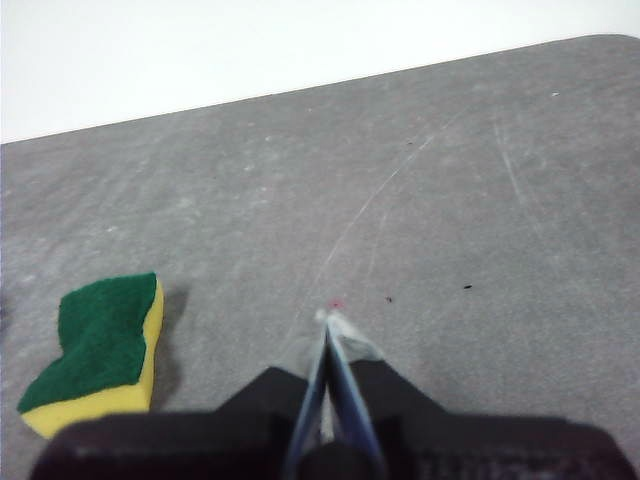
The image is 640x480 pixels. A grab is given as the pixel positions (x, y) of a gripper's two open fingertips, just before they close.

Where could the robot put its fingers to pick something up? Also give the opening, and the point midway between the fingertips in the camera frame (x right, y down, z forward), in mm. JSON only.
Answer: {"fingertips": [[54, 350], [181, 317]], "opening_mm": 87, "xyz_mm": [-143, 65, 309]}

